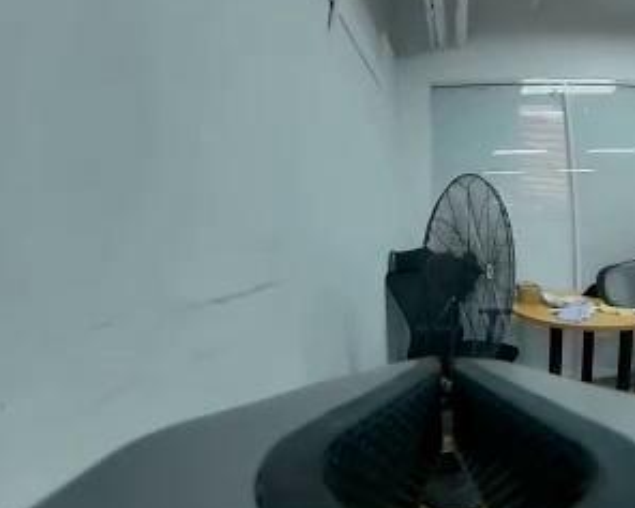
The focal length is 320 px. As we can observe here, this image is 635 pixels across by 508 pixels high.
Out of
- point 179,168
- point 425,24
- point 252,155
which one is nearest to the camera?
point 179,168

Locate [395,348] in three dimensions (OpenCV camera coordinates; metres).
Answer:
(0.574, 0.751, 2.499)

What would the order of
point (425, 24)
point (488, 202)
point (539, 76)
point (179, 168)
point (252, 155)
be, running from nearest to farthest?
point (179, 168)
point (252, 155)
point (488, 202)
point (539, 76)
point (425, 24)

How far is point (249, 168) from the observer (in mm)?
868

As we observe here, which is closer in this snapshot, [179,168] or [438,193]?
[179,168]

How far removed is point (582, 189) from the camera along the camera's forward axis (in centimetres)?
194.4

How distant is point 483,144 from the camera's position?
229.5 cm

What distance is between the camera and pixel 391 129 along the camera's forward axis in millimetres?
2439

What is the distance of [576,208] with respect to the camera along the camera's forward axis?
1.981m

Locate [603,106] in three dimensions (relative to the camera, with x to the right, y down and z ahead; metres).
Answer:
(2.329, -1.224, 1.788)

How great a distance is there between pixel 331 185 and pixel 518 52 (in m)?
2.285

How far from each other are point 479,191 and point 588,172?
1.683m

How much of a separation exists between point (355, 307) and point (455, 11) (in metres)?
2.291

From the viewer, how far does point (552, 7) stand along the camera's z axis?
1870mm

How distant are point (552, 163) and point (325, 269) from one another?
2.103 meters

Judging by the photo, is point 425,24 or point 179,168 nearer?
point 179,168

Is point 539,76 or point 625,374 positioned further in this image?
point 539,76

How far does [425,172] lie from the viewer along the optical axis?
8.188ft

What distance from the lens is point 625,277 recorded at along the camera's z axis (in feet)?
0.380

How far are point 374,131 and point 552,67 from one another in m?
1.791

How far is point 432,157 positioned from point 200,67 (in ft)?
7.283

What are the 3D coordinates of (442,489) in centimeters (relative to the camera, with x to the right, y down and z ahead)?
(49.7, 116.5, 135.3)

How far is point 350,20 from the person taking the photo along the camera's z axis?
1.474m
